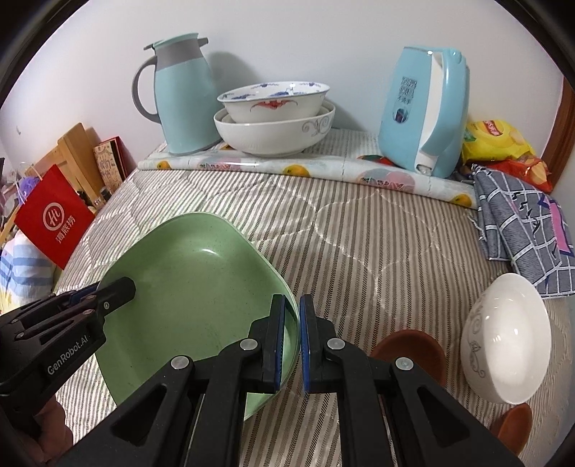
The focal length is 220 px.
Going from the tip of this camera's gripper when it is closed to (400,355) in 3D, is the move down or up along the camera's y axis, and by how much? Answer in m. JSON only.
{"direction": "down", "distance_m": 0.051}

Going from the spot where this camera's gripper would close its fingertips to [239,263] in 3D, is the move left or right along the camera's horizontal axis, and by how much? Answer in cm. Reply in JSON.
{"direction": "left", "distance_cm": 3.7}

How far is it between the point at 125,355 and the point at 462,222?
399 millimetres

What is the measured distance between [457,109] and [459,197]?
5.11 inches

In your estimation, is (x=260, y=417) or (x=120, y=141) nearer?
(x=260, y=417)

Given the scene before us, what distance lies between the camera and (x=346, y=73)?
31.5cm

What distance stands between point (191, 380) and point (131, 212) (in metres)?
0.343

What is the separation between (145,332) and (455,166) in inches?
17.66

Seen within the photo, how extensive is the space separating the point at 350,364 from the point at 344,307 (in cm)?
13.0

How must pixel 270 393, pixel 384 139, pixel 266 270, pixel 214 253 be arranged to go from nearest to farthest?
pixel 270 393, pixel 266 270, pixel 214 253, pixel 384 139

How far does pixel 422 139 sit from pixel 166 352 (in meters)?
0.364

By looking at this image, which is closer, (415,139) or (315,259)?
(315,259)

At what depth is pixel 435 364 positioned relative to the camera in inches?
5.02

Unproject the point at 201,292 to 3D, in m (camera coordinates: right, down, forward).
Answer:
(-0.064, 0.034, 0.147)

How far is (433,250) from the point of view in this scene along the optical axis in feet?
0.722

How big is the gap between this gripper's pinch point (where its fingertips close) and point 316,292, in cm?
7.6

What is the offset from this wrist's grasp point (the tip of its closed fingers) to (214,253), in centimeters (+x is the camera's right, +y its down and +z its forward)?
(-5.8, -3.0, 2.7)

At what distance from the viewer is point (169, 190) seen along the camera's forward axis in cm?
31.1

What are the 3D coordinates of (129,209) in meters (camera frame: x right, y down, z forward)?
(-0.274, -0.060, 0.298)

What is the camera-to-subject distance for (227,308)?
140mm

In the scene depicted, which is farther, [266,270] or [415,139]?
[415,139]

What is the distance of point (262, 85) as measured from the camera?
1.132 feet

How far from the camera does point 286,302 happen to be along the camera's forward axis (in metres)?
0.112

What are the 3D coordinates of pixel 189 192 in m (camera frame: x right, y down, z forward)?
(-0.154, -0.079, 0.303)

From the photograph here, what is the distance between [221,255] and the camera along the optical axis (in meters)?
0.154

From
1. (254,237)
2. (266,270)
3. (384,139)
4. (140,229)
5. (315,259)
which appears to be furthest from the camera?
(384,139)

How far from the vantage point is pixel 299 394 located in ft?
0.482
